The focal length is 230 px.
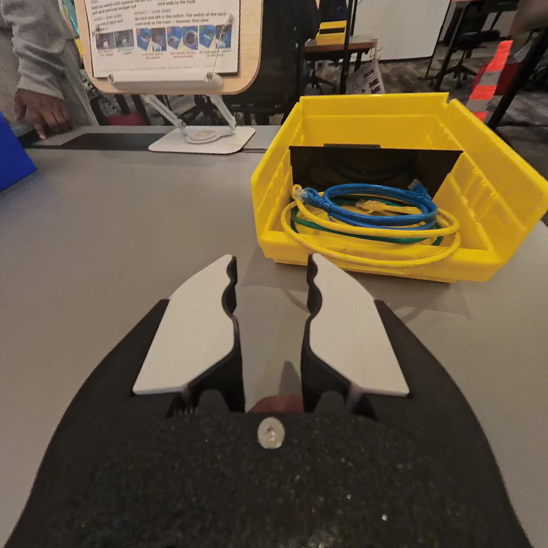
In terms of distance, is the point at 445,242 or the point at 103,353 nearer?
the point at 103,353

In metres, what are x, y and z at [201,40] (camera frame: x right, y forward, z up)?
(-0.118, 0.376, 0.382)

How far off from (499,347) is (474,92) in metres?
1.81

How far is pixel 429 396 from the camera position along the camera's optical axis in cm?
6.0

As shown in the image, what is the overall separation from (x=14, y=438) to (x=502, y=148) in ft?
1.47

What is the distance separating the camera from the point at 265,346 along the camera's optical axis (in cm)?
20.1

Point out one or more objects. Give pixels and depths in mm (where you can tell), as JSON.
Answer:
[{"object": "coiled blue cord", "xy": [385, 219]}, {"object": "grey table", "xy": [118, 237], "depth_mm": 318}, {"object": "yellow bin", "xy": [504, 213], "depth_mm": 185}]

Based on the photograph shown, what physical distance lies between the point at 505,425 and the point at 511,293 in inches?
5.13

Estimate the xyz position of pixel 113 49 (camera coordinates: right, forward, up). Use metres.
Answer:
(-0.285, 0.408, 0.398)

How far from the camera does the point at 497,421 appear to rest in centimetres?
15.6

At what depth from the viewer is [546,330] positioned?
19.6cm

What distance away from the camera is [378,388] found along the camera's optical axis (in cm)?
6.2

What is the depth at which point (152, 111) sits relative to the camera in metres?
3.26

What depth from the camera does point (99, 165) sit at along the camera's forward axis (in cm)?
48.9

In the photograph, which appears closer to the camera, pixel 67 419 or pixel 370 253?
pixel 67 419

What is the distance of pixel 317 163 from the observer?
300 mm

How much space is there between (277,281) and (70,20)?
3637 mm

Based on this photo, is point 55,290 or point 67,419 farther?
point 55,290
